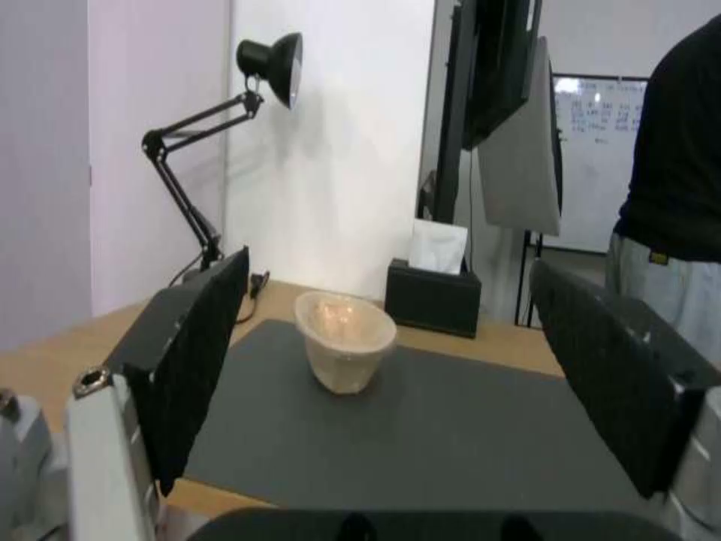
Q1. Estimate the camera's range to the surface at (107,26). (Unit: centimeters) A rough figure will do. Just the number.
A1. 96

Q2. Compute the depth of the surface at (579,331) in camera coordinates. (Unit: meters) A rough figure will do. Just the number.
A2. 0.10

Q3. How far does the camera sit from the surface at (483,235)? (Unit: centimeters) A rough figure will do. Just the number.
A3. 292

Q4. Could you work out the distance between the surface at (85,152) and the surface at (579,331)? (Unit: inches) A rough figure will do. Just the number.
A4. 48

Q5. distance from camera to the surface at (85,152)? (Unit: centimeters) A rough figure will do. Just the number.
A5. 99

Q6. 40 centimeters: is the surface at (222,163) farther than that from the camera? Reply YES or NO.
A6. YES

